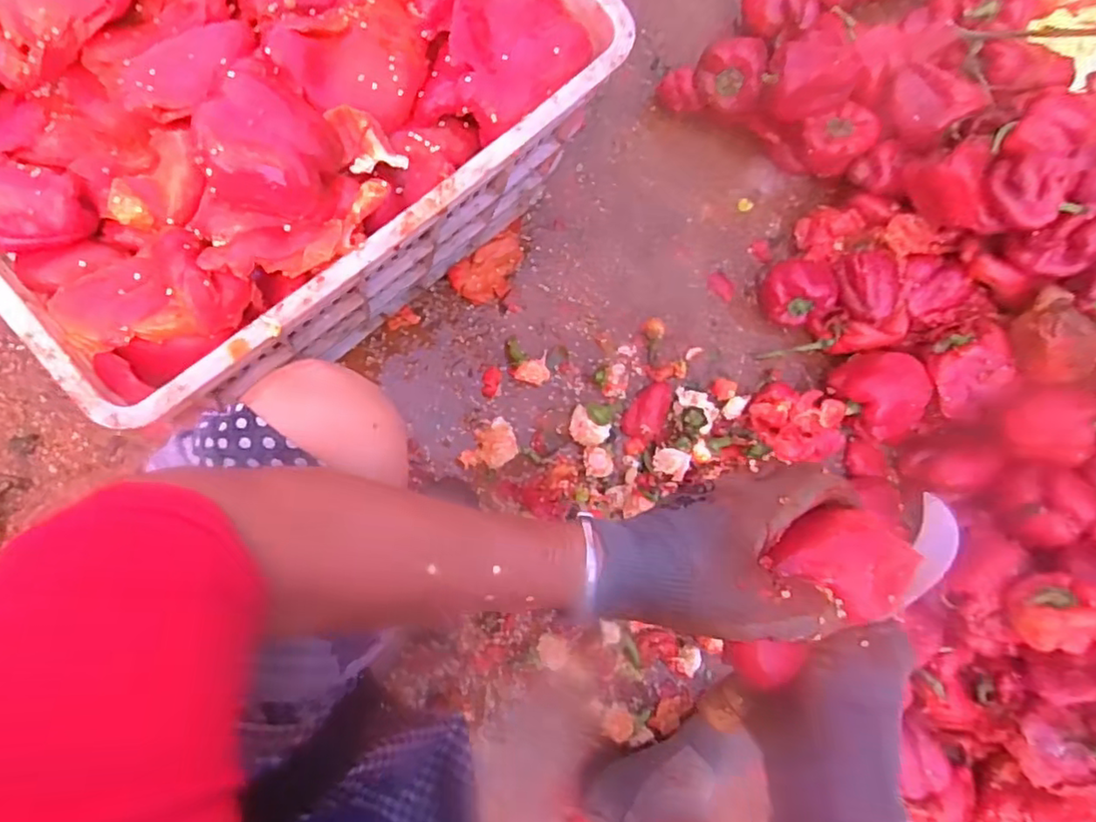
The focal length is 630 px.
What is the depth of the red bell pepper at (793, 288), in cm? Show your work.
Opposite edges: (758, 292), (838, 292)
Real size ≈ 9.9 cm
Size in the image = 838 − 758 = 80 px
Depth = focal length × real size / size in the image = 630 × 9.9 / 80 = 78.0 cm
